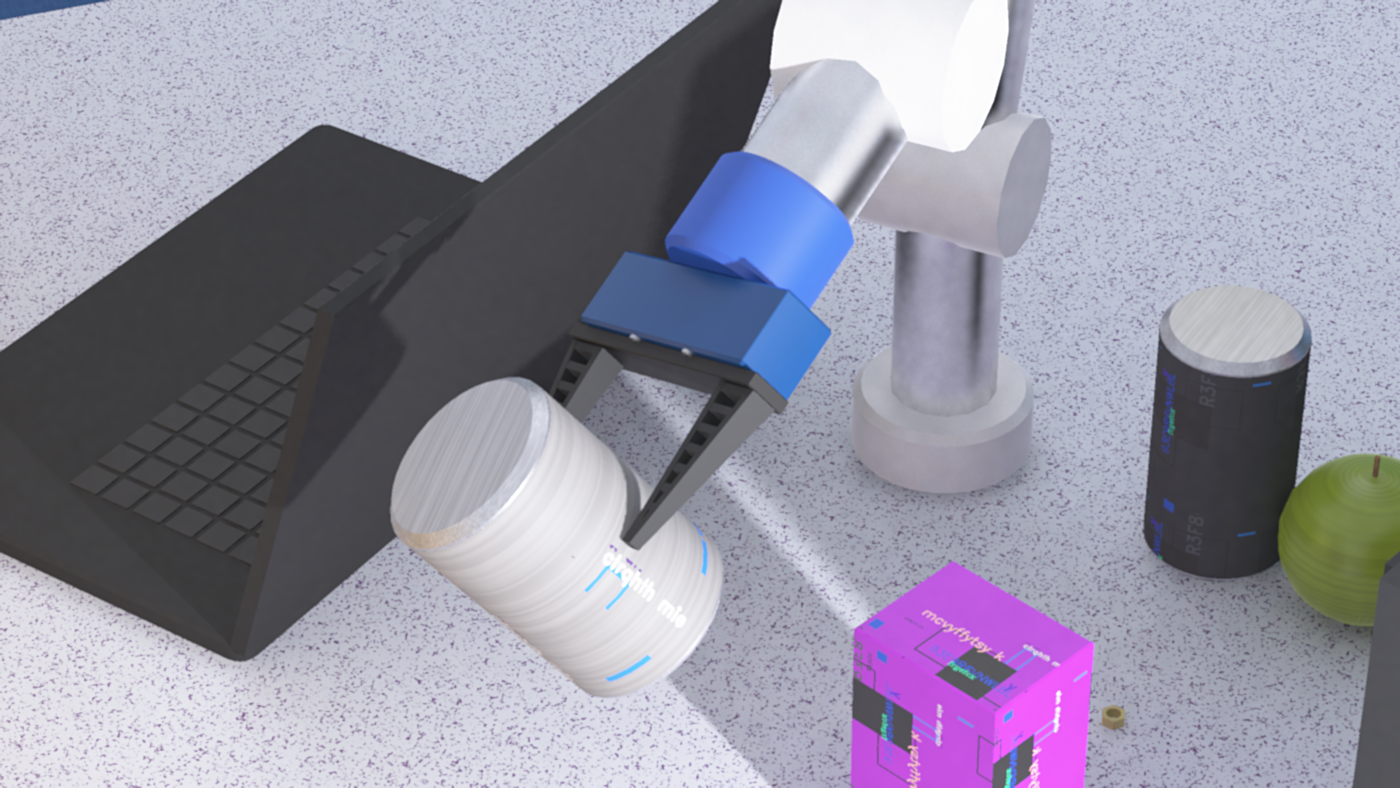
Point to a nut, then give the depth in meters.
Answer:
(1113, 713), 1.581 meters

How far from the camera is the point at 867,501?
5.590ft

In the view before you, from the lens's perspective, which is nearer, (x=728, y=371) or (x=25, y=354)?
(x=728, y=371)

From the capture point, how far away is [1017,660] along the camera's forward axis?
141.7 centimetres

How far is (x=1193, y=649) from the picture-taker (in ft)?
5.308

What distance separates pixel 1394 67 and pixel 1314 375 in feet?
0.962

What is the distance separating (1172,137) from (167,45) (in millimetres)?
554

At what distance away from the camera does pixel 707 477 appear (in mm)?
1318

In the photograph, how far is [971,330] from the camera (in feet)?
5.481

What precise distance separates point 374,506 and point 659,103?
219 millimetres

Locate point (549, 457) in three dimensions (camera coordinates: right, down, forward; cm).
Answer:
(-5.3, 2.2, 129.6)

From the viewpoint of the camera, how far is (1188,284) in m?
1.842

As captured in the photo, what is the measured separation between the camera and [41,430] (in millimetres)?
1733

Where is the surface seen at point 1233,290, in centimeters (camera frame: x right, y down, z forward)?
(23.5, -4.6, 162.5)

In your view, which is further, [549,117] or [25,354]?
[549,117]

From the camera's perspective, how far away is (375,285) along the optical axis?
4.821 ft

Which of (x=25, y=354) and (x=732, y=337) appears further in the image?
(x=25, y=354)

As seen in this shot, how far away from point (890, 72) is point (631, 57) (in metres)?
0.666
